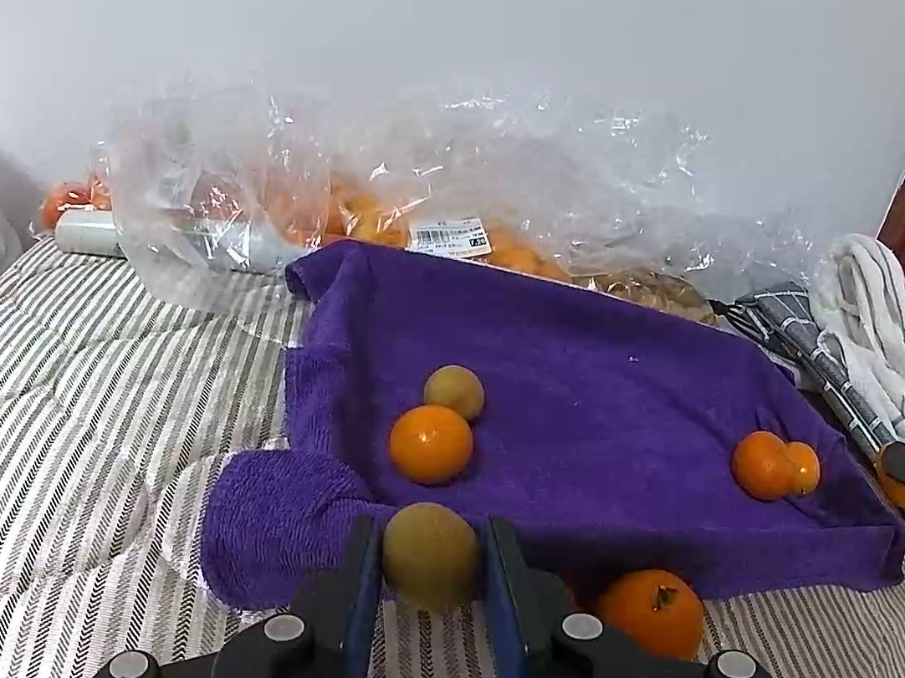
[request] Of the smaller yellow-green round fruit at (x=449, y=386) and the striped bed cover at (x=3, y=537), which lies nearer to the camera?
[reply] striped bed cover
[request] What gripper opening do I need for the larger orange fruit at (x=431, y=443)? [cm]
[reply] 3.2
